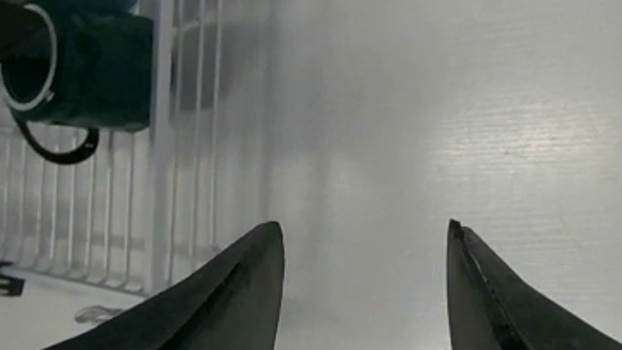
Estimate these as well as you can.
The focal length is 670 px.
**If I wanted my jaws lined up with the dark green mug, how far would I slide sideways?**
left by 19.3 cm

